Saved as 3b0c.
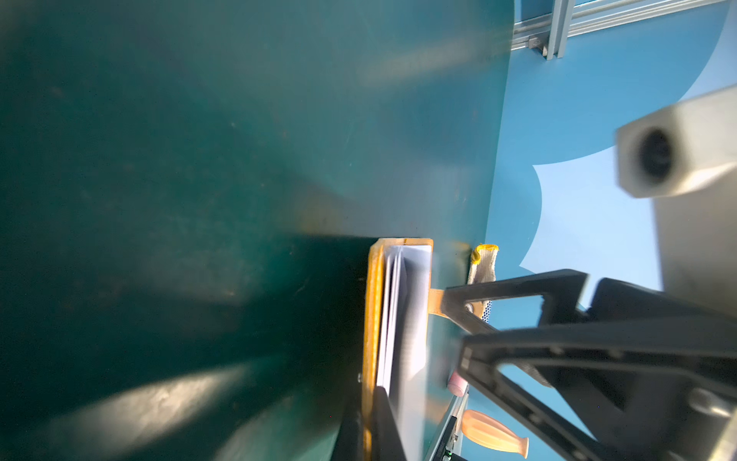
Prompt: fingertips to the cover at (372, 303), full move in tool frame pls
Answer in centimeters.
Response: right by 0.5 centimetres; up by 2.7 centimetres; forward by 2.0 centimetres

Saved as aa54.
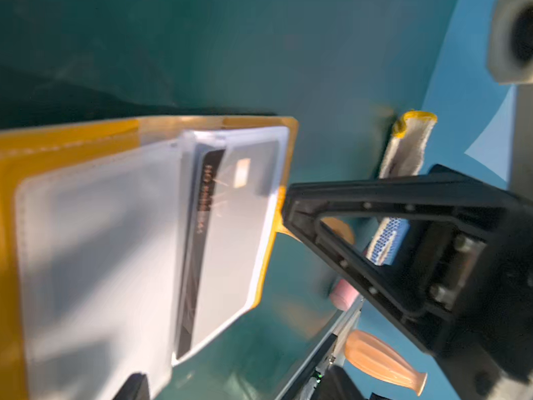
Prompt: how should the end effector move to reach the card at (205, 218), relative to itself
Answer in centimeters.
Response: left by 0.9 centimetres; up by 2.2 centimetres; forward by 5.0 centimetres

